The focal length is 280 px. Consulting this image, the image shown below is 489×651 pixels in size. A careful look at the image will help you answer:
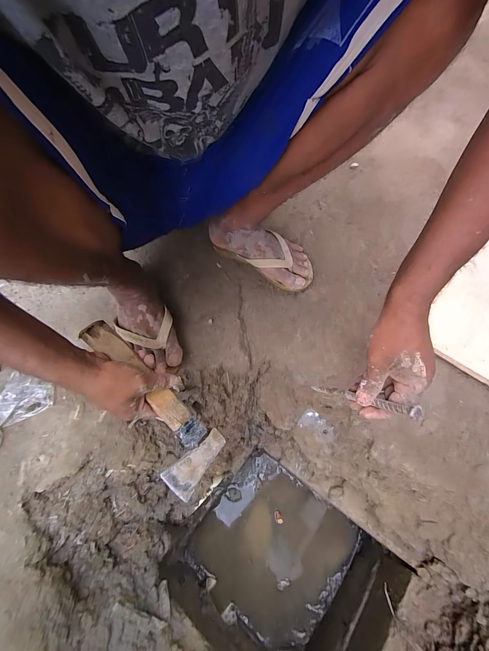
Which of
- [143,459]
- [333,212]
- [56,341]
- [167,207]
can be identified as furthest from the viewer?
[333,212]

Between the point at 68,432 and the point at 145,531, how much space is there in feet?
0.80

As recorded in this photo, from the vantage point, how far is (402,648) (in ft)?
1.58

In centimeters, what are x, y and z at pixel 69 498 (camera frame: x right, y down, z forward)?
(-29.2, 28.9, 46.4)

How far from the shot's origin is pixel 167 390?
0.41 m

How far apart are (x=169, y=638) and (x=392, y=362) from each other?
56.2 centimetres

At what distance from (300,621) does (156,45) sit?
44.22 inches

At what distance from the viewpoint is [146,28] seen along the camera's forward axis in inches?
6.83

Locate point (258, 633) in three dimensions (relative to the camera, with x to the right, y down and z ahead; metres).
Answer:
(0.036, 0.792, 0.714)

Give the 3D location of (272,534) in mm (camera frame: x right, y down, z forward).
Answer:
(82, 604, 801)

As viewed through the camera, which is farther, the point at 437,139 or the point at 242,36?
the point at 437,139

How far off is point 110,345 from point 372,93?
0.42 meters

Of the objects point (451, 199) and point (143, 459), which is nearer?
point (451, 199)

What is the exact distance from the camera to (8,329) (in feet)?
0.97

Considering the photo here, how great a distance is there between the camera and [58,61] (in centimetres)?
16.2

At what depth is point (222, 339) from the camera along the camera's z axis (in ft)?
1.77

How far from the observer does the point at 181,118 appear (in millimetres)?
250

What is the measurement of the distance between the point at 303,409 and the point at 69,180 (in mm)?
510

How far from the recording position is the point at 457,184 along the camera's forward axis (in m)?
0.26

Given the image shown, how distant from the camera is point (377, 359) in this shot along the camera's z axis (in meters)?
0.31

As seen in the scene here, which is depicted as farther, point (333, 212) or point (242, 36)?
point (333, 212)

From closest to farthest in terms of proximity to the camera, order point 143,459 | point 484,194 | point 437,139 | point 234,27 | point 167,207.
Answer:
point 234,27 → point 484,194 → point 167,207 → point 143,459 → point 437,139

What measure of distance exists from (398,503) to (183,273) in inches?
23.70
